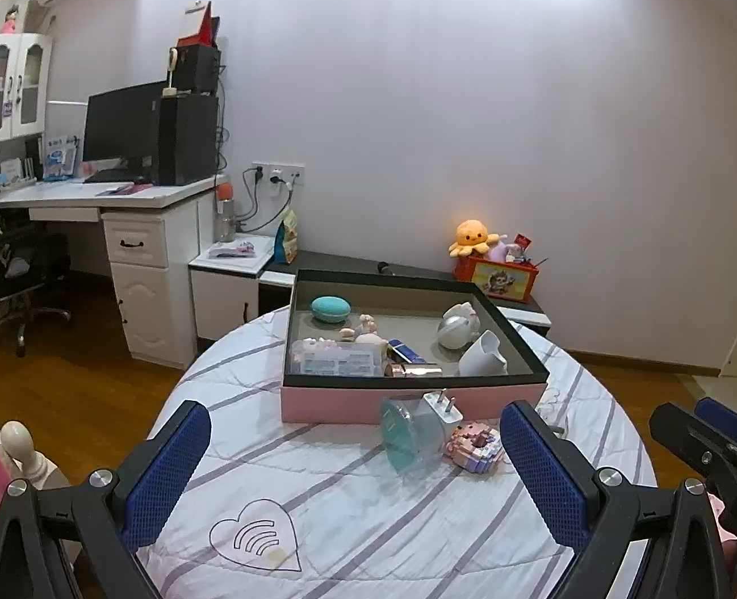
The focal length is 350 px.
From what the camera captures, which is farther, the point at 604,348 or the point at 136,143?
the point at 604,348

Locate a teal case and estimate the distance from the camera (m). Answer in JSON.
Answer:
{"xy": [331, 308], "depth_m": 0.457}

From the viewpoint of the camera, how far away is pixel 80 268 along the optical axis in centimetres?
166.3

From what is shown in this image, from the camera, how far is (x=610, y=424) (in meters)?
0.341

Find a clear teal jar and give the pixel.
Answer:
[403, 437]

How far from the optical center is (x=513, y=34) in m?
1.100

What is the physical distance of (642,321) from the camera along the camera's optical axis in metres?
1.633

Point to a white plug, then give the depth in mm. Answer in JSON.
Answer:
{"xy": [440, 409], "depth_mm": 292}

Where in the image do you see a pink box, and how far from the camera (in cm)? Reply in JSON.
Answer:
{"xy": [332, 405], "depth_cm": 30.3}

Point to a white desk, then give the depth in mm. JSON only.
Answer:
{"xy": [134, 201], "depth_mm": 963}

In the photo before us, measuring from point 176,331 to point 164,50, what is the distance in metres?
1.351

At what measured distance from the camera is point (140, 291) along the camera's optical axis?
111.8 cm

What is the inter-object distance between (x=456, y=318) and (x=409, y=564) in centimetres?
29.9

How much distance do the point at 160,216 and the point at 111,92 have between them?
0.886m

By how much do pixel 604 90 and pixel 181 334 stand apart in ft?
7.187

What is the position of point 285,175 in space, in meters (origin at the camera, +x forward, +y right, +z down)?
(1.428, -0.358, -0.543)

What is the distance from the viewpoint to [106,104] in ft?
3.682

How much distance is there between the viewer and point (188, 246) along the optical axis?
3.962 feet

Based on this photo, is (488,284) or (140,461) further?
(488,284)

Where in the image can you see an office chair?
(20, 275)

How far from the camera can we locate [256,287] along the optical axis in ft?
4.122

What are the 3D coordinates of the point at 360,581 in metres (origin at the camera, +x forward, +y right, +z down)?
(0.178, -0.002, 0.189)

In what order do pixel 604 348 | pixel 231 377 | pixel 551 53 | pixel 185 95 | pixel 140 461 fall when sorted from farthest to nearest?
1. pixel 604 348
2. pixel 551 53
3. pixel 185 95
4. pixel 231 377
5. pixel 140 461
